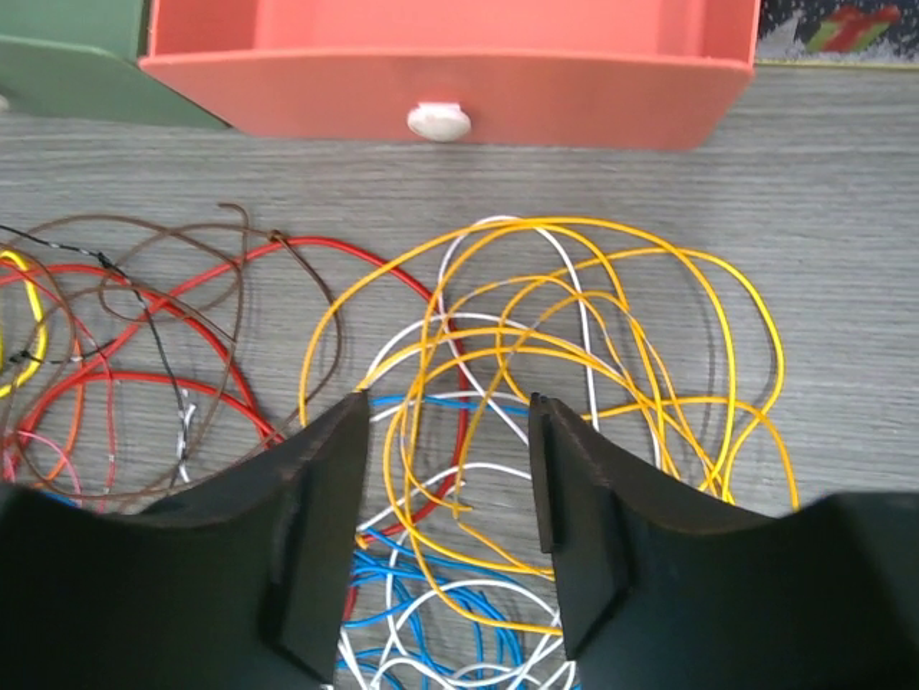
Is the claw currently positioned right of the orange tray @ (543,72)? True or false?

False.

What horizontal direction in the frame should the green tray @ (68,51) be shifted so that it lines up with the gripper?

Right.

